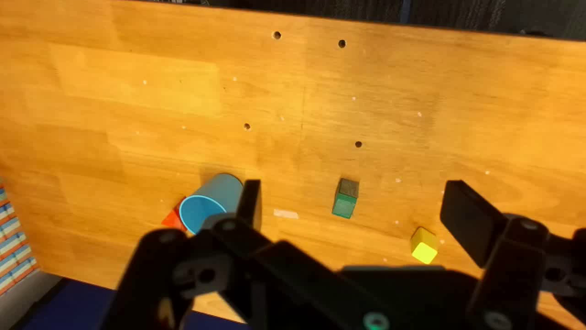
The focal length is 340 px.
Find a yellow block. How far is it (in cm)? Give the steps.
Pixel: (424, 239)
Edges: (416, 258), (432, 233)
Size in pixels = √((432 − 416)² + (258 − 233)²) = 30 px
True size ≈ 4.3 cm
Depth = focal length × true size / size in pixels = 340 × 4.3 / 30 = 48.7 cm
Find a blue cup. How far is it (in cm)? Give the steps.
Pixel: (214, 198)
Edges: (184, 224), (240, 182)
Size in pixels = √((240 − 184)² + (224 − 182)²) = 70 px
True size ≈ 10.4 cm
Depth = focal length × true size / size in pixels = 340 × 10.4 / 70 = 50.5 cm
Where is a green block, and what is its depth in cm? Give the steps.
Pixel: (346, 191)
Edges: (342, 216), (350, 180)
Size in pixels = √((350 − 342)² + (216 − 180)²) = 37 px
True size ≈ 5.3 cm
Depth = focal length × true size / size in pixels = 340 × 5.3 / 37 = 48.7 cm
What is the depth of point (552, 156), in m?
0.410
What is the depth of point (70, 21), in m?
0.483
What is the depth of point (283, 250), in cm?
9.4
